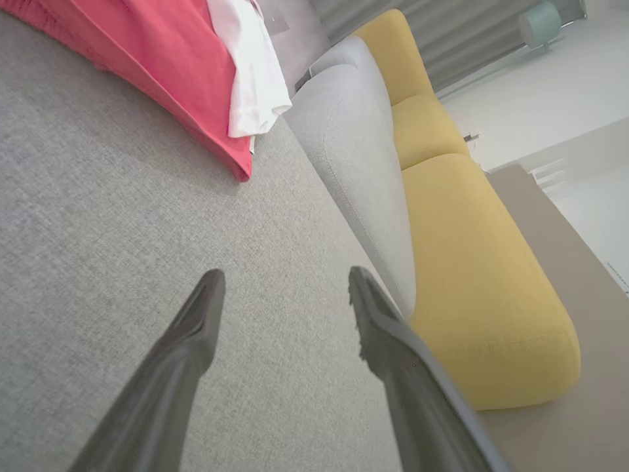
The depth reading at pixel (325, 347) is two hundred sixty-nine millimetres.
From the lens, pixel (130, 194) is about one hundred fifty-eight millimetres away.
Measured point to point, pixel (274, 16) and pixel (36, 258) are two thousand two hundred thirteen millimetres apart.
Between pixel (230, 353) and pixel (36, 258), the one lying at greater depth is pixel (230, 353).
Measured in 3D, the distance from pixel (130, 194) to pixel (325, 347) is one hundred ninety-one millimetres.
